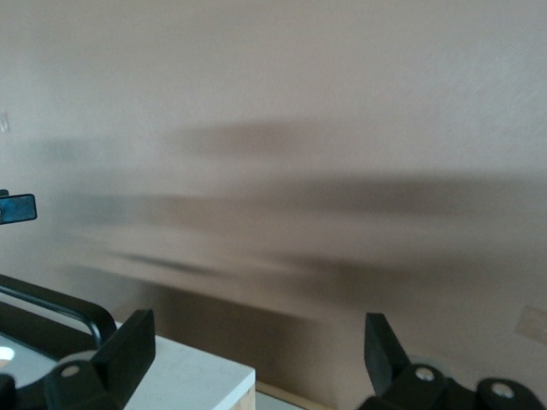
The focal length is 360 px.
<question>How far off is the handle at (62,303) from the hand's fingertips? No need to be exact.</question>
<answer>My estimate: 16 cm.</answer>
